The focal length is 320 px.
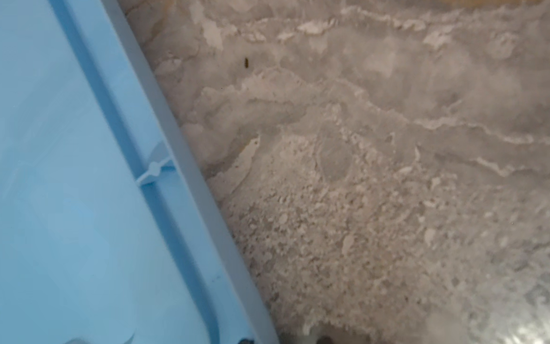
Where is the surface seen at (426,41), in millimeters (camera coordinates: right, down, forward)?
(40, -32, 83)

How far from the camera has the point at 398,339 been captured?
0.091 metres

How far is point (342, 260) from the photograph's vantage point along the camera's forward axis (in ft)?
0.309

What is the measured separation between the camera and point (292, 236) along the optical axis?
9.8cm

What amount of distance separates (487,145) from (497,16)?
3.0 centimetres

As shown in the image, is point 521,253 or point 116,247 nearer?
point 521,253

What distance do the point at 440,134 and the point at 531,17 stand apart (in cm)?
3.2

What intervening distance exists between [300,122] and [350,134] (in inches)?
0.59

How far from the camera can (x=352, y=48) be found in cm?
8.9

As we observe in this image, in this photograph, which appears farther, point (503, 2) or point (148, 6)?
point (148, 6)

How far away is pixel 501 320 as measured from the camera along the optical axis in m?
0.083

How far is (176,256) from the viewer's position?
101mm

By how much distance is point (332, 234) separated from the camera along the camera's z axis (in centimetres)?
9.5

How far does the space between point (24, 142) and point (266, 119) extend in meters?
0.089

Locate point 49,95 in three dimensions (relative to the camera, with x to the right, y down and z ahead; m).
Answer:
(-0.078, -0.025, 0.113)

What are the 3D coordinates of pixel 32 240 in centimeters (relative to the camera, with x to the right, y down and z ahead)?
(-8.8, 2.4, 11.9)

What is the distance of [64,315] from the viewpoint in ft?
0.383

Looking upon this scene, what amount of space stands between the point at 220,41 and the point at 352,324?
0.297 feet

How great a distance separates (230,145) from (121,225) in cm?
4.4

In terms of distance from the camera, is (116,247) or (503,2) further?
(116,247)

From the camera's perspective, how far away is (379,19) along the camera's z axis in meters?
0.086
